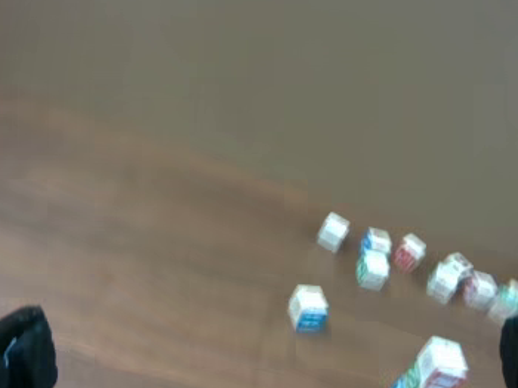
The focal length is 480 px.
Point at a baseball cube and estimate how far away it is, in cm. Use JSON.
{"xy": [308, 302], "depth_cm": 52.2}
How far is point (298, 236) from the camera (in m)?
0.678
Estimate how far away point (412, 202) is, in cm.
76.4
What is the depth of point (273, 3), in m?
0.624
